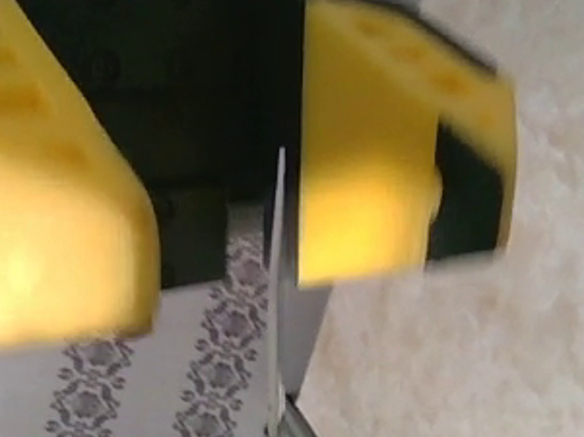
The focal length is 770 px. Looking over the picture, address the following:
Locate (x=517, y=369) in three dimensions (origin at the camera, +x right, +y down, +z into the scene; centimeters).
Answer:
(13.7, 9.2, 46.2)

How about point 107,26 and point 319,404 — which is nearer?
point 107,26

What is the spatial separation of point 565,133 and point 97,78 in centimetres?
38.6

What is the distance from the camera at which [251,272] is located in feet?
2.671

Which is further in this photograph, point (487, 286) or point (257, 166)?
point (487, 286)

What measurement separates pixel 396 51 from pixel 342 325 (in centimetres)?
60.2

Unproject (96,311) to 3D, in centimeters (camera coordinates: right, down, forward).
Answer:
(-2.2, 1.0, 8.3)

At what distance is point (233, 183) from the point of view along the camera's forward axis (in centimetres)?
17.7

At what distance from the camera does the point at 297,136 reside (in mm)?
159

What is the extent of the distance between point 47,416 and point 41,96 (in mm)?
758

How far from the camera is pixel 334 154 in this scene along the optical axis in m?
0.147

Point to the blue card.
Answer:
(276,362)

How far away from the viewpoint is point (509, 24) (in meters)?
0.573

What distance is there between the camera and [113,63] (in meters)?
0.152

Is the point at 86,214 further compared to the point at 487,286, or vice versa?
the point at 487,286

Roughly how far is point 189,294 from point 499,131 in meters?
0.700

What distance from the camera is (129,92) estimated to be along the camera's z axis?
0.156 metres

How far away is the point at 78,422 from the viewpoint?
31.26 inches
